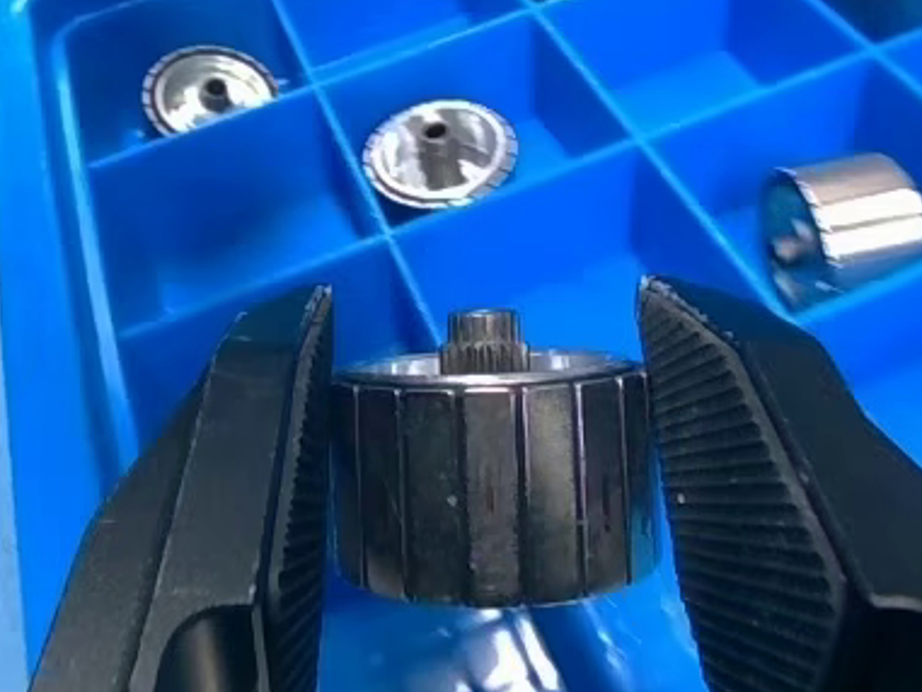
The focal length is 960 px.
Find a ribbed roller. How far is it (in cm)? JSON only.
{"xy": [485, 475], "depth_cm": 8.9}
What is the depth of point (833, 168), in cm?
18.1
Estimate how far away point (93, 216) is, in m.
0.194
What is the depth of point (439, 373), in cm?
10.3
